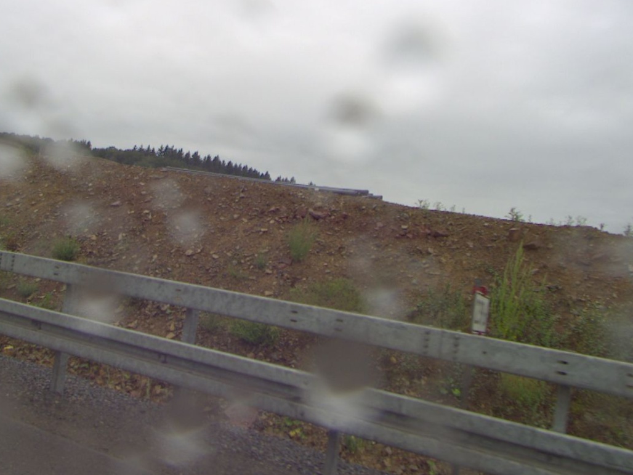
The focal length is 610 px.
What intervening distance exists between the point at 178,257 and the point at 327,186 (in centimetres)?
434

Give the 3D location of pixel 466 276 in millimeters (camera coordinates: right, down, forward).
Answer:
(2586, 666, 11299)

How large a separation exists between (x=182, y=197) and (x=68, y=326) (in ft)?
15.7

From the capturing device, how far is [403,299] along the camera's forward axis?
35.7ft

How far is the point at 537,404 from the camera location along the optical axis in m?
8.62

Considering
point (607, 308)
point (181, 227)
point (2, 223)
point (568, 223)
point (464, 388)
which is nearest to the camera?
point (464, 388)

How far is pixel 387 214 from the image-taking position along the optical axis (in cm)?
1312

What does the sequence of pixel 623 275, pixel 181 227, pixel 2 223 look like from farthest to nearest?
pixel 2 223
pixel 181 227
pixel 623 275

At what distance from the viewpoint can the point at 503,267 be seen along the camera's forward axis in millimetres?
11335

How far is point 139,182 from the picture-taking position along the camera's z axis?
15.7 m

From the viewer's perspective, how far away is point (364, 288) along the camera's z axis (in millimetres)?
11238

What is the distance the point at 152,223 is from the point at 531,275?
7.81m

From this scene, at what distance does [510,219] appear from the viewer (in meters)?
12.8

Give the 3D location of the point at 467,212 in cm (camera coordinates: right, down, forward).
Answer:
(299, -48, 1306)

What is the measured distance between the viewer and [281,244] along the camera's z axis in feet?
41.6

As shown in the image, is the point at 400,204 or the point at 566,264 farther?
the point at 400,204

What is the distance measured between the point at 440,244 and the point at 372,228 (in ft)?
4.56

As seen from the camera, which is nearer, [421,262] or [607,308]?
[607,308]

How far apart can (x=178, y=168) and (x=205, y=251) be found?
203 inches

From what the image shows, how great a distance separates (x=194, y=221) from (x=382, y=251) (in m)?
4.32

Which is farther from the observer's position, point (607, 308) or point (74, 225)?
point (74, 225)

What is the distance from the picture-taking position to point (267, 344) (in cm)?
989

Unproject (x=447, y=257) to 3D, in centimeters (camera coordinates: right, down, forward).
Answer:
(237, 36, 1182)
